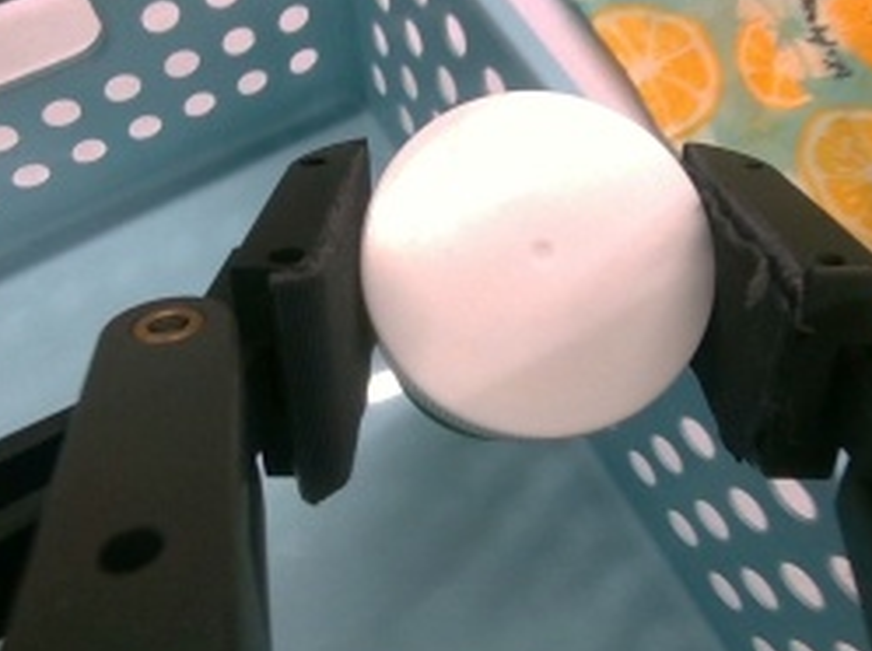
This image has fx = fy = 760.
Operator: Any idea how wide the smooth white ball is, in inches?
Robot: Approx. 1.5 inches.
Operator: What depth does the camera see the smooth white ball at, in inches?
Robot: Approx. 3.0 inches.
